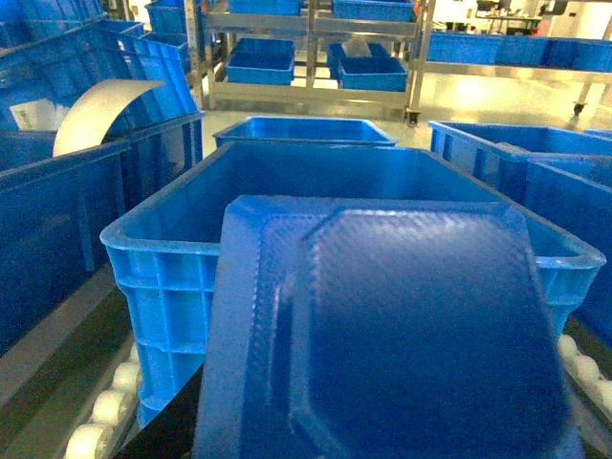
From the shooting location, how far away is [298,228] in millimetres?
84

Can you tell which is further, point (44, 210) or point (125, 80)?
point (125, 80)

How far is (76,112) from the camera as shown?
1.789 ft

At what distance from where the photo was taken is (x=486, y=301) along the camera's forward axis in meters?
0.067

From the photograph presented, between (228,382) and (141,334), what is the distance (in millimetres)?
215

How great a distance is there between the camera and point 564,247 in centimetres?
26.6

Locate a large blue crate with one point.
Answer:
(152, 239)

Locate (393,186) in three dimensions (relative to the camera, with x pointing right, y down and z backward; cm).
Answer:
(12.8, -8.6, -63.4)

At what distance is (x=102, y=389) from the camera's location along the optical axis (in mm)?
359

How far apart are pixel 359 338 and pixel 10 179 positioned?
41.1cm

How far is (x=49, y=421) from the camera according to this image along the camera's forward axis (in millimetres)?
321

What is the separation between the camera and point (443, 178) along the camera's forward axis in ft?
1.670

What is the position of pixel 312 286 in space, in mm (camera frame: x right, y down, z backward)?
(-1, 8, -65)

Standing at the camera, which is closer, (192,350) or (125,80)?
(192,350)

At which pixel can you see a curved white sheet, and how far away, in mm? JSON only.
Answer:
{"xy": [99, 110], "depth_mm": 536}

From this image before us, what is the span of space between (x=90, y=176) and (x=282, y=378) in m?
0.515

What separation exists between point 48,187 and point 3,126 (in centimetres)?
31.6

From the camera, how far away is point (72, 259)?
466 millimetres

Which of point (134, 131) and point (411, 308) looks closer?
point (411, 308)
